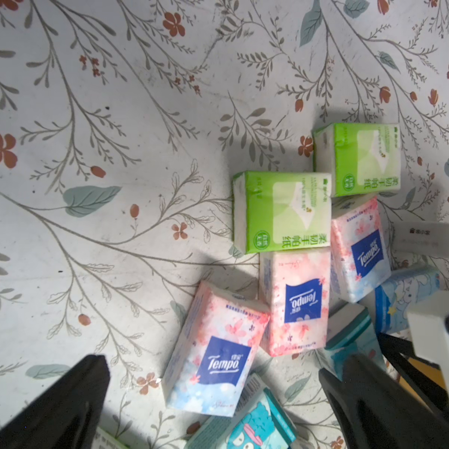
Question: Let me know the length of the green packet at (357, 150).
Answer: approx. 7.4 centimetres

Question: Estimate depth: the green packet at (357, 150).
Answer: approx. 19.5 centimetres

